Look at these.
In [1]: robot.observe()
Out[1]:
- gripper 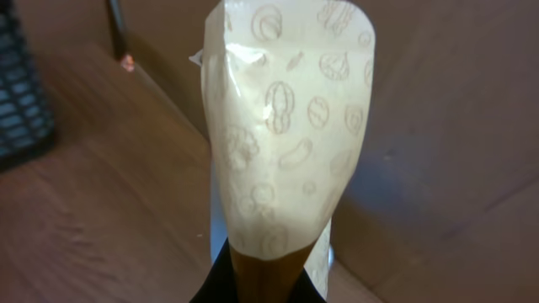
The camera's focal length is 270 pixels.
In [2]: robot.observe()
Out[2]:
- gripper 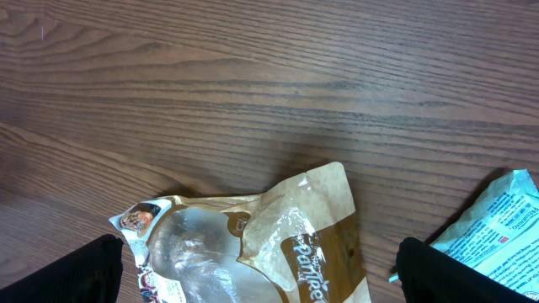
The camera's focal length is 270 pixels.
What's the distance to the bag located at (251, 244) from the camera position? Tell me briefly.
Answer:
Somewhere near 21.7 cm.
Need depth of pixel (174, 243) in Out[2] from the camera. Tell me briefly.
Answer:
Approximately 22.7 cm.
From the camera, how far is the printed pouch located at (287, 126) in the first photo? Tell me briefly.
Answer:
It's about 6.4 cm away.
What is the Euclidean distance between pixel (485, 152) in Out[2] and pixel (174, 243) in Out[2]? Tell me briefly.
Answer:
Around 26.1 cm, point to point.
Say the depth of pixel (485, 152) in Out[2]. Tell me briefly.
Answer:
Depth: 21.1 cm.
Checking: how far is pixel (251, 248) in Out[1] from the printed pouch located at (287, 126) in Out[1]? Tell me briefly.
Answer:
Roughly 2.9 cm in a straight line.
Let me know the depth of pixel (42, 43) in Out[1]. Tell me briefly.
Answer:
69.3 cm from the camera.
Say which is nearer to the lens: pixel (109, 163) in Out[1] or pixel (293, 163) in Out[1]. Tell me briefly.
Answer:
Looks like pixel (293, 163) in Out[1].
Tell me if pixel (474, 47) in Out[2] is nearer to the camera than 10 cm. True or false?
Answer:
false
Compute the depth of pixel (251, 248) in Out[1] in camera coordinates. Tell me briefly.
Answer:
It's roughly 6.3 cm from the lens.
